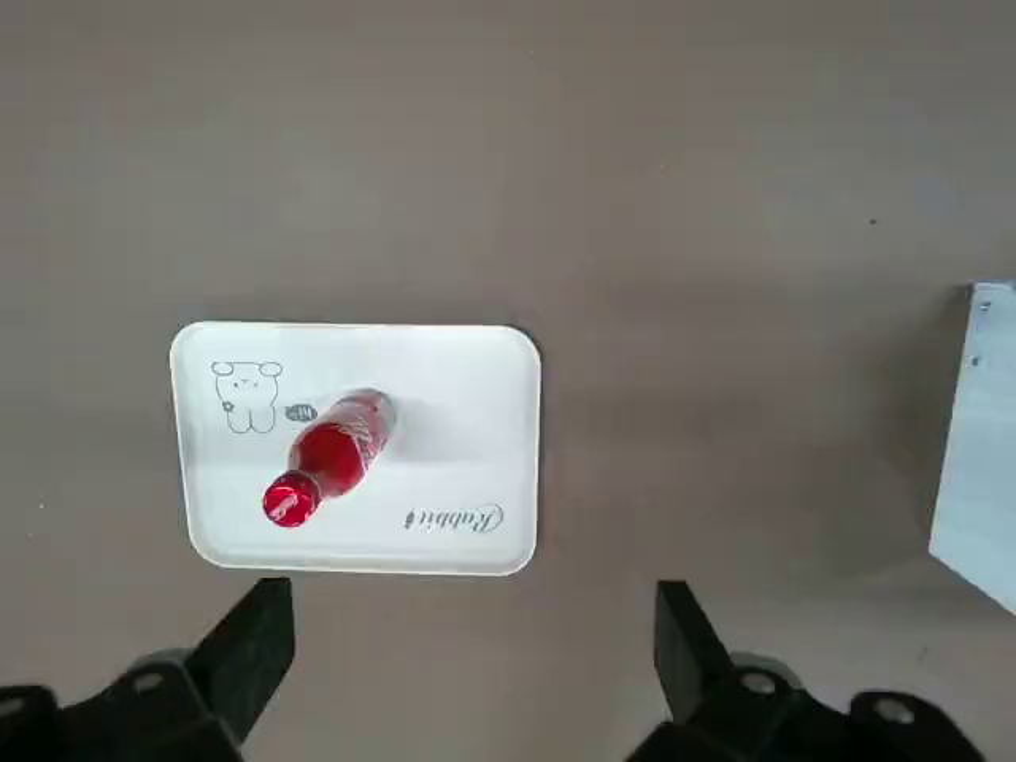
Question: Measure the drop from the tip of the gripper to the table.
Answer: I'd estimate 365 millimetres.

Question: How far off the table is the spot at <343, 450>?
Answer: Its height is 125 millimetres.

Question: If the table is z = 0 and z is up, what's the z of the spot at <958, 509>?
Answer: Its height is 23 millimetres.

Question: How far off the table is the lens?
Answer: It's 505 millimetres up.

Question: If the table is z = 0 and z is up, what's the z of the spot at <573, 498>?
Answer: Its height is 0 millimetres.

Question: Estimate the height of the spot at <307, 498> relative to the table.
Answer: It's 181 millimetres up.

